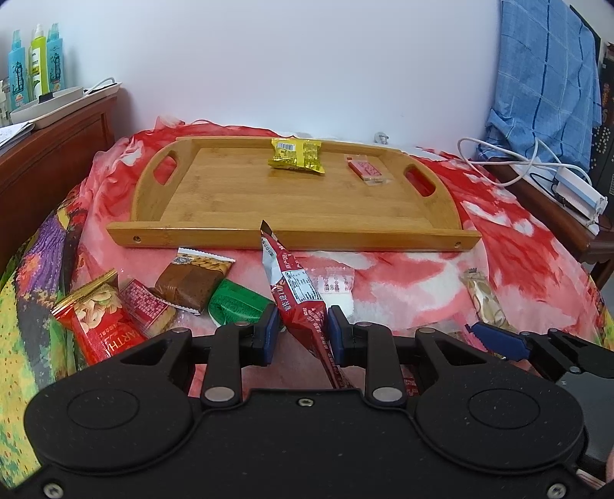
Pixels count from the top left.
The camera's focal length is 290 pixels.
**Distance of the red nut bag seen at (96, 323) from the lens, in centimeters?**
The red nut bag seen at (96, 323) sits about 14.1 cm away.

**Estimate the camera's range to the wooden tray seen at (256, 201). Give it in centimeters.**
Estimated at 30.8 cm.

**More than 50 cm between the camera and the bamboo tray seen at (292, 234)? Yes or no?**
no

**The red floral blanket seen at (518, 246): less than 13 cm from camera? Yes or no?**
no

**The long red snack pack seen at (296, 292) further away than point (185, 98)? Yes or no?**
no

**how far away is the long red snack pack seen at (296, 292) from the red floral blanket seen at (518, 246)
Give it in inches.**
Roughly 13.6 in in a straight line.

